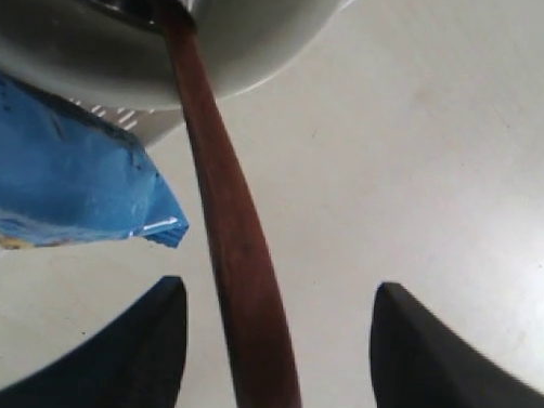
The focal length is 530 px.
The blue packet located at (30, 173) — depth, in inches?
4.3
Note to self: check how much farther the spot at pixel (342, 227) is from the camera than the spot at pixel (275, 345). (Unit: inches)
7.5
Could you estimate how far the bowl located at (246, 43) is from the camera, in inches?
5.4
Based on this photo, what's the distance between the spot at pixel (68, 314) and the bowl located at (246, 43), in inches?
7.9
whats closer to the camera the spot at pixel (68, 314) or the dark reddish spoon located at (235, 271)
dark reddish spoon located at (235, 271)
